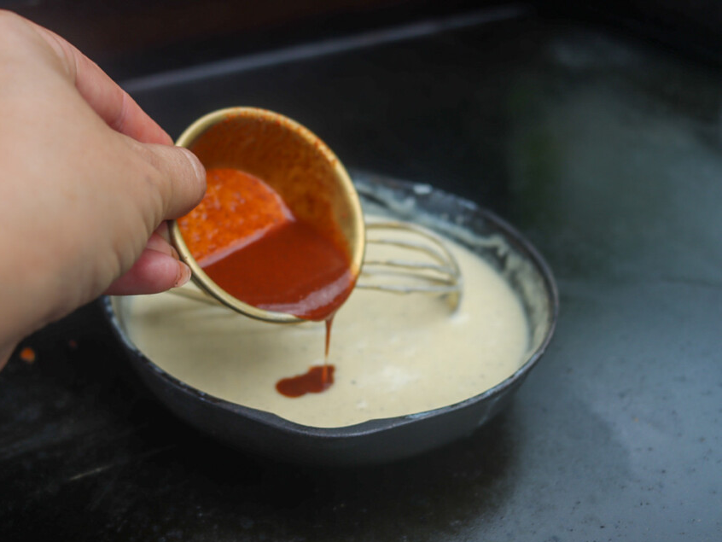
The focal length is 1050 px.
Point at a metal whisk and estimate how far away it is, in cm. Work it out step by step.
Pixel: (398, 271)
Edges: (170, 292), (456, 260)
Span in the image = sqrt((456 - 170)^2 + (292 - 260)^2) = 288 px
True span: about 12.4 cm
Distance = focal length * true span / span in the image = 1050 * 12.4 / 288 = 45.2 cm
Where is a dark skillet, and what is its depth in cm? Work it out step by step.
Pixel: (394, 428)
Edges: (216, 438), (541, 259)
Span in the image = sqrt((541 - 216)^2 + (438 - 259)^2) = 371 px
True span: about 12.5 cm
Distance = focal length * true span / span in the image = 1050 * 12.5 / 371 = 35.4 cm
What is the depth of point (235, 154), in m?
0.403
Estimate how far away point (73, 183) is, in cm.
28.1
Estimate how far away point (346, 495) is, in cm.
37.1
